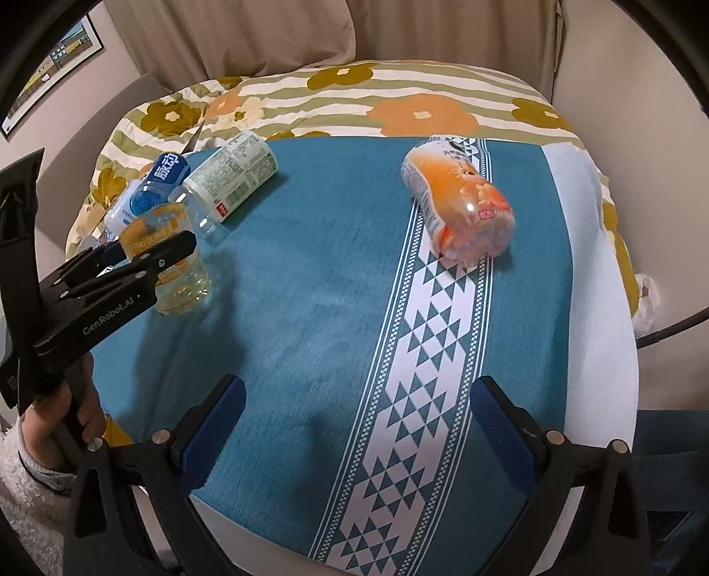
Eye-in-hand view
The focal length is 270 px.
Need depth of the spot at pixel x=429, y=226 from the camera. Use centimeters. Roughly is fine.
approximately 17 cm
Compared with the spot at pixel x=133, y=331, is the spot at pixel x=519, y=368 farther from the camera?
no
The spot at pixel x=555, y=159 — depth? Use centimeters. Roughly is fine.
approximately 21 cm
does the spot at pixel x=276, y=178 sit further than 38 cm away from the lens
no
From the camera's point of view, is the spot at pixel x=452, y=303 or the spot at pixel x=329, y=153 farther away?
the spot at pixel x=329, y=153
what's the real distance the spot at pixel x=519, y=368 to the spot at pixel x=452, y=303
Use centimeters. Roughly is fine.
approximately 6 cm
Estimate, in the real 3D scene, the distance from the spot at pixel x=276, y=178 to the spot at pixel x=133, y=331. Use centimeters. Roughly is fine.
approximately 23 cm
